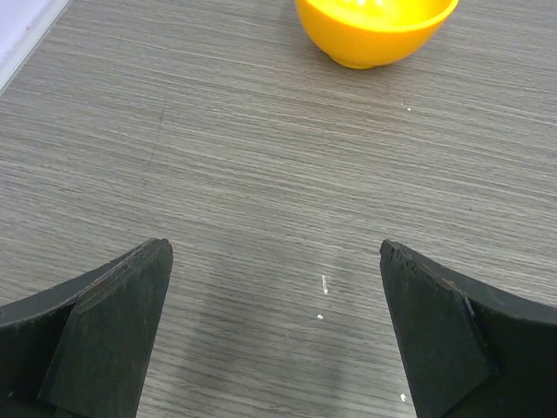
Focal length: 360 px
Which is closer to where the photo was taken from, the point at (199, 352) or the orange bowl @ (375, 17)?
It looks like the point at (199, 352) is nearer.
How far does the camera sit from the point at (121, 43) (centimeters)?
The depth is 27.6 cm.
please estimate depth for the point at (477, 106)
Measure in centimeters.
I'd estimate 26.1 cm.
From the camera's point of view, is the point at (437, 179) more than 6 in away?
Yes.
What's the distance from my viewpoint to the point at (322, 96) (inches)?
Around 10.2 in.
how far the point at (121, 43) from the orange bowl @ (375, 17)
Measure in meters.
Approximately 0.196 m.
